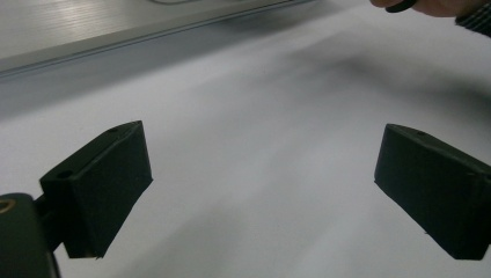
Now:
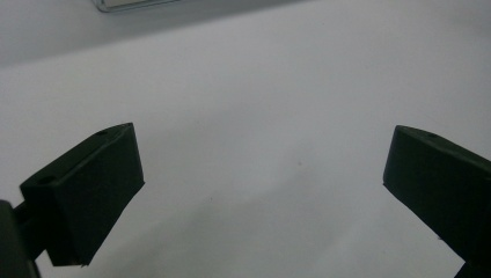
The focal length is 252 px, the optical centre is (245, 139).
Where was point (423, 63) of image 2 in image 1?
[378, 112]
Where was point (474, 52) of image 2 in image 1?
[430, 92]
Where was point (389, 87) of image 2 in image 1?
[339, 153]
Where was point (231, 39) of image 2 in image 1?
[146, 107]
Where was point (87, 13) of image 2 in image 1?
out of view
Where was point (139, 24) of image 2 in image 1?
[24, 97]
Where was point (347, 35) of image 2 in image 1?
[292, 84]
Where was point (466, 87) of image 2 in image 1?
hidden
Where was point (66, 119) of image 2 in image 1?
out of view
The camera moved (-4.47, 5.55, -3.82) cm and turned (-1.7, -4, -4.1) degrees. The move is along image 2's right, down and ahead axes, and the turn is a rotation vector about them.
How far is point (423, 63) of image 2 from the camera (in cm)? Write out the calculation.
In image 1: (378, 112)
Lens distortion: small
Corrected for the turn = (378, 112) rotated by (1.7, 4, 4.1) degrees = (404, 114)
Shift in y = 114 - 63 = 51 px
Pixels from centre = 114 - 139 = -25 px
Depth = (focal length * move down - pixels from centre * move ahead) / shift = (252 * 5.55 - (-25) * (-3.82)) / 51 = (1398.6 - 95.5) / 51 = 1303.1 / 51 = 25.6 cm
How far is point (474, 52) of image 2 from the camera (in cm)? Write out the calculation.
In image 1: (430, 92)
Lens distortion: small
Corrected for the turn = (430, 92) rotated by (1.7, 4, 4.1) degrees = (463, 96)
Shift in y = 96 - 52 = 44 px
Pixels from centre = 96 - 139 = -43 px
Depth = (focal length * move down - pixels from centre * move ahead) / shift = (252 * 5.55 - (-43) * (-3.82)) / 44 = (1398.6 - 164.26) / 44 = 1234.34 / 44 = 28.1 cm
